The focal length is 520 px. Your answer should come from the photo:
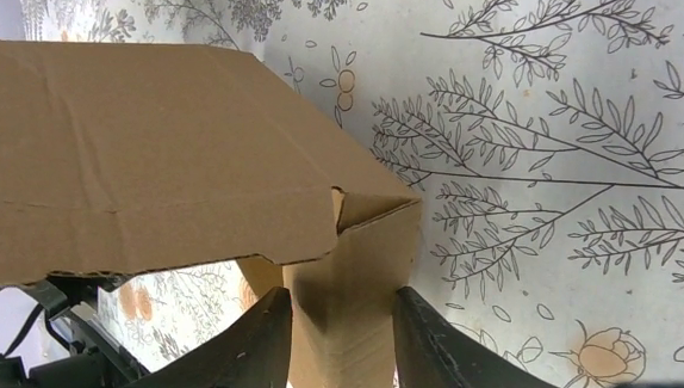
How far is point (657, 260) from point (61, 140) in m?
0.15

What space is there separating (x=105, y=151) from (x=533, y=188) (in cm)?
11.9

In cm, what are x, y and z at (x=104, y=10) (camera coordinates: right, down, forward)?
(-17.9, -13.8, 39.9)

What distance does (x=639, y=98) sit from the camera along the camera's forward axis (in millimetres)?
134

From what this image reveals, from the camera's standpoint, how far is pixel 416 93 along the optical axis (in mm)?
187

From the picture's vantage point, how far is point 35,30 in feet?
1.80

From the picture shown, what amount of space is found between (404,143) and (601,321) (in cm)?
9.0

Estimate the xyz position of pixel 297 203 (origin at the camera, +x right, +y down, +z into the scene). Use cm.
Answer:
(-1.0, 0.2, 11.5)

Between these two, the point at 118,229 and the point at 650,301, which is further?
the point at 650,301

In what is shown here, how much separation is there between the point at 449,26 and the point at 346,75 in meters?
0.05

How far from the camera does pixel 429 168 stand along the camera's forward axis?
18.6 centimetres

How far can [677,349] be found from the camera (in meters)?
0.13

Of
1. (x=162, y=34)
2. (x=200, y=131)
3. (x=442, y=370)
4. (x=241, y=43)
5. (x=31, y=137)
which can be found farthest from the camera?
(x=162, y=34)

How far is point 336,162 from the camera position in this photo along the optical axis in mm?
136

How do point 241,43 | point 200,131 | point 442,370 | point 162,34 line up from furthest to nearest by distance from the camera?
point 162,34
point 241,43
point 200,131
point 442,370

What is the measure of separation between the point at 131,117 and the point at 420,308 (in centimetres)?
8.7

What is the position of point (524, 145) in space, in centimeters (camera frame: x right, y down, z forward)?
(5.6, -1.5, 15.8)

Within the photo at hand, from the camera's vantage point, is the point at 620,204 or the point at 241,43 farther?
the point at 241,43

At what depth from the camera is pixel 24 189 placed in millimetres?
96

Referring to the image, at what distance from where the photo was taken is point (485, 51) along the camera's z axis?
0.17m

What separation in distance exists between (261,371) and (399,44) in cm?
13.4

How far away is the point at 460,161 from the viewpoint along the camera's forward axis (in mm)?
176
